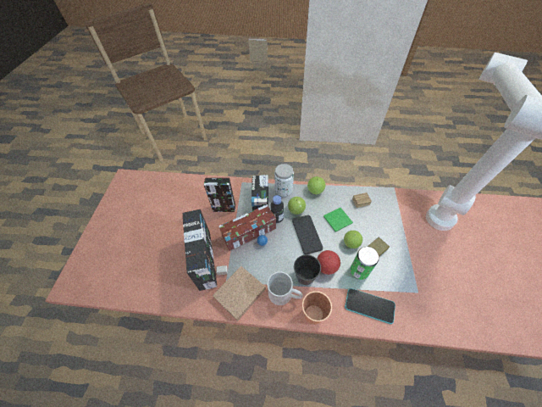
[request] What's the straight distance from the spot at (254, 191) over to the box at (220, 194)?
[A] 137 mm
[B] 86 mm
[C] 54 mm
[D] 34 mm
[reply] [A] 137 mm
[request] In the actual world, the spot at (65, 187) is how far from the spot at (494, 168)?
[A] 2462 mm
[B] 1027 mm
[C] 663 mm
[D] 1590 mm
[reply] [A] 2462 mm
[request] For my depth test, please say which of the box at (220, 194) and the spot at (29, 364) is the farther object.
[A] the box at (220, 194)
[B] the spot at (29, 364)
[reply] [B] the spot at (29, 364)
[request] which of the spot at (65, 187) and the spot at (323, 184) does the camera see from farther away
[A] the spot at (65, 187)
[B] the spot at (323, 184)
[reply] [A] the spot at (65, 187)
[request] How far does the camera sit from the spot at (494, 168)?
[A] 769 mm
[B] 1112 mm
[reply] [A] 769 mm
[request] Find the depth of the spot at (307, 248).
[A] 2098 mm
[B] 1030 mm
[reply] [B] 1030 mm
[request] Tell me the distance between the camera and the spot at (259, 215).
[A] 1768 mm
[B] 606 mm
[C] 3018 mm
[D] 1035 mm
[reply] [D] 1035 mm
